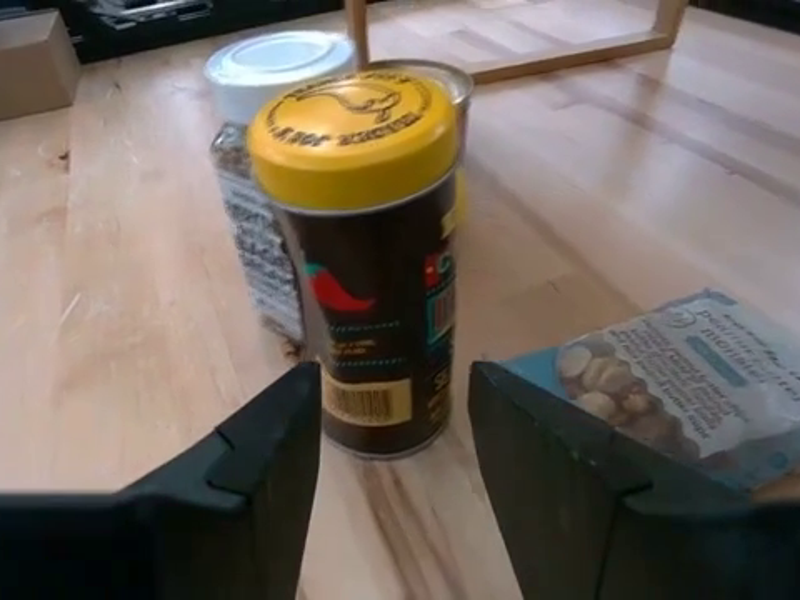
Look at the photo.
**If this shot were displayed unmirrored, unlike a selfie preview, is the yellow-lidded jar on the left or right of the flat blue packet at (700, 387)?**
left

**If the camera swivels sideways, in which direction, left or right, is the flat blue packet at (700, 387) lost before it is ever centred?**
left

